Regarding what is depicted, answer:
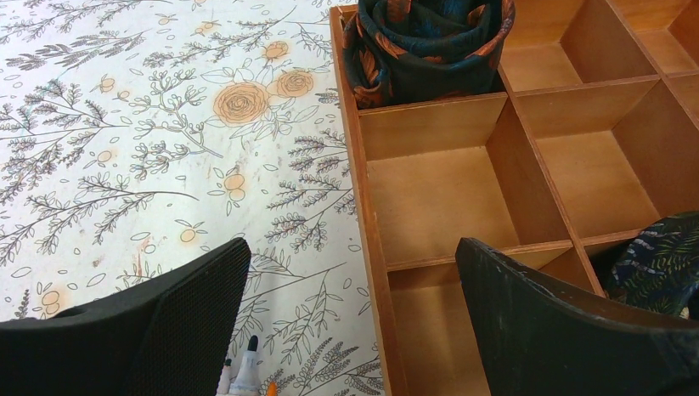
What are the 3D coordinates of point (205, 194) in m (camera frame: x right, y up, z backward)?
(-0.089, 0.002, -0.228)

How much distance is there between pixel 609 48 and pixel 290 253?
0.755 feet

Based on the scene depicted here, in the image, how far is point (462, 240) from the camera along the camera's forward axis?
148mm

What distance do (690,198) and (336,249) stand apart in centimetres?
18.5

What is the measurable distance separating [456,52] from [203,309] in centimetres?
15.5

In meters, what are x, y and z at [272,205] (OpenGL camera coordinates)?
(-0.047, -0.004, -0.222)

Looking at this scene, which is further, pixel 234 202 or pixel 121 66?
pixel 121 66

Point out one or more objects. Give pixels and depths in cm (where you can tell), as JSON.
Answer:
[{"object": "rolled dark fabric", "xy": [425, 37]}, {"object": "wooden compartment tray", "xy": [370, 207], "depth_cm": 16.4}]

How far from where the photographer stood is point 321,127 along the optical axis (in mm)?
247

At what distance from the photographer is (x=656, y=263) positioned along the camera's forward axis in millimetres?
137

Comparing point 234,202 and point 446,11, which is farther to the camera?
point 234,202

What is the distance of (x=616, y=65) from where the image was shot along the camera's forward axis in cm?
21.9

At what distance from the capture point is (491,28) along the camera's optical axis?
0.610ft

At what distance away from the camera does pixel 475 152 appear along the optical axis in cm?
22.6

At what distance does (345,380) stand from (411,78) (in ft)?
0.494

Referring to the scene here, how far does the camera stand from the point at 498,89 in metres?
0.200

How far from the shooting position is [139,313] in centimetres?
7.7

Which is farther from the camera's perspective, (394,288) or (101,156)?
(101,156)
